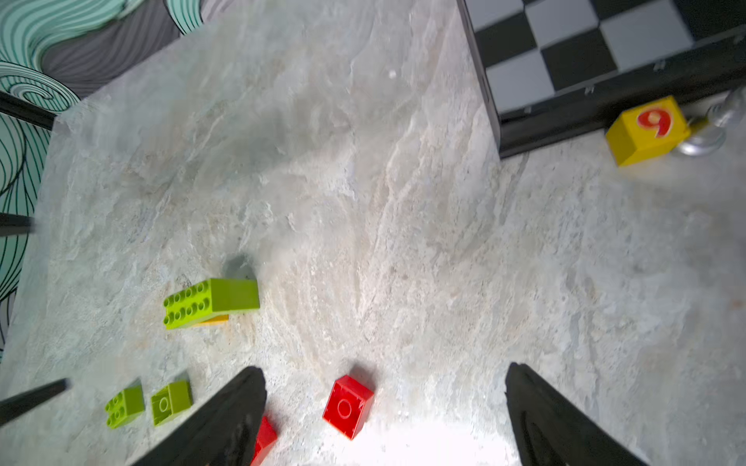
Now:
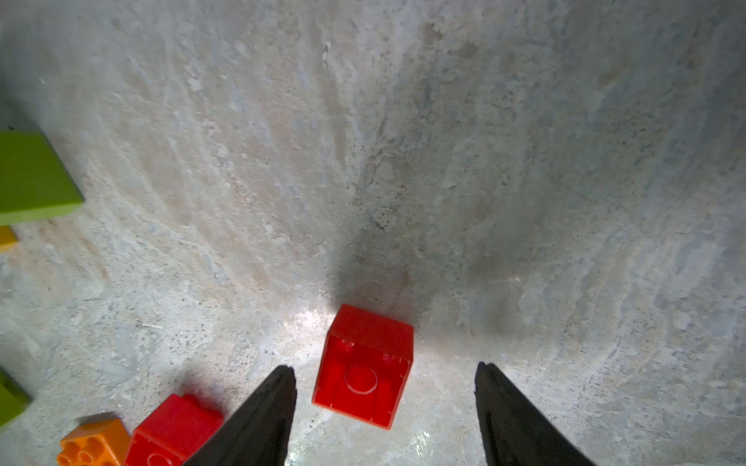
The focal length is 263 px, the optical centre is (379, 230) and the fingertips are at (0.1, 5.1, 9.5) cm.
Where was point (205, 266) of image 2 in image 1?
[294, 345]
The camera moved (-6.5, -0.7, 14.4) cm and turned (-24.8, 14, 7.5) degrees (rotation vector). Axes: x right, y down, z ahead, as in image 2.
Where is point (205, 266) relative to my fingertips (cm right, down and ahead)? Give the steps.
In image 1: (294, 345)
Lens distortion: small, but non-square pixels can throw off triangulation
Depth ≈ 11.7 cm
Right of the camera = (x − centre x) × depth ÷ focal length = (205 − 379) × 11.7 ÷ 263 = -7.7 cm
Down from the camera = (y − centre y) × depth ÷ focal length = (266 − 230) × 11.7 ÷ 263 = 1.6 cm
Offset = (right, down, depth) − fingertips = (-7.7, 1.6, 11.7) − (0.1, 5.1, 9.5) = (-7.8, -3.5, 2.2) cm
If I closed now, would that point be between the fingertips? no
